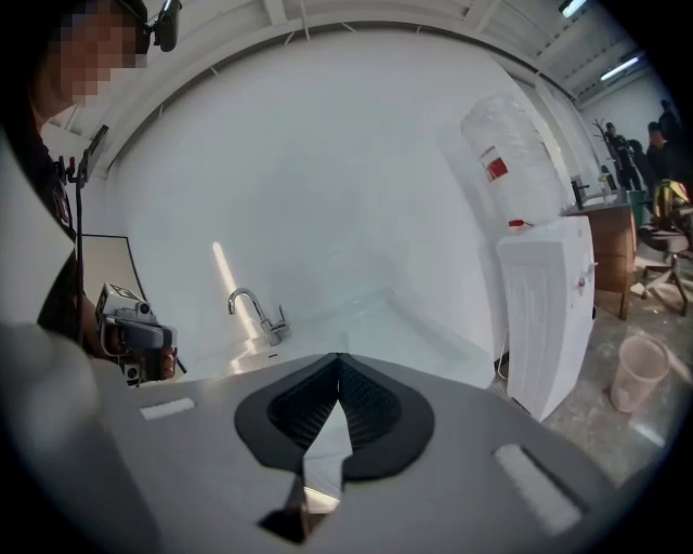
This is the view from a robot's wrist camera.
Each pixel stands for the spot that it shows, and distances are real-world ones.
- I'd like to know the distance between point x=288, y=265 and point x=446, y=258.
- 70.8cm
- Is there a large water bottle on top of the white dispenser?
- Yes, there is.
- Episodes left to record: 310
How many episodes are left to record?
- There are 310 episodes left to record.
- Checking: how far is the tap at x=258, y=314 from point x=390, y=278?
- 56.7cm
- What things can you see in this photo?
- There is a sink with a tap, a water dispenser with a large bottle, a bin, a desk, an office chair and some people.
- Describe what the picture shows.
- A wide-angle view from a gripper shows a white-walled room with a sink and a water dispenser, a person close by on the left and others in the background on the right.
